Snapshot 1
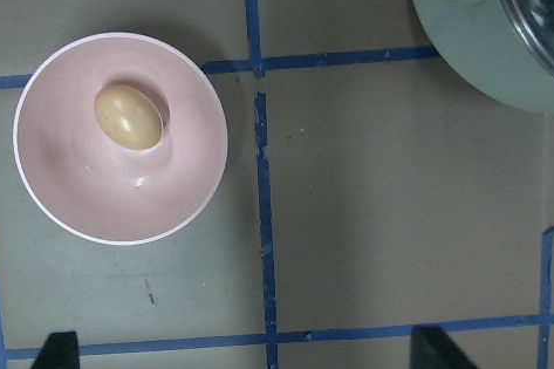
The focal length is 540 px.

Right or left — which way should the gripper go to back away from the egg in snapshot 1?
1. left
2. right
2
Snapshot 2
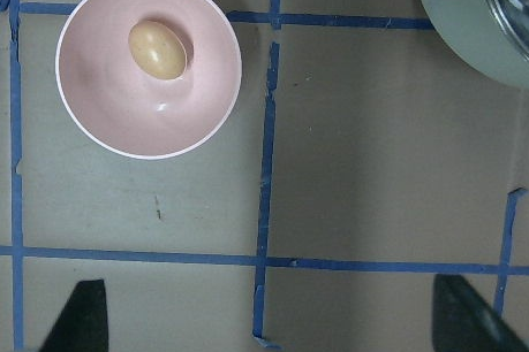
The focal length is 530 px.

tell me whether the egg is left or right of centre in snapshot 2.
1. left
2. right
1
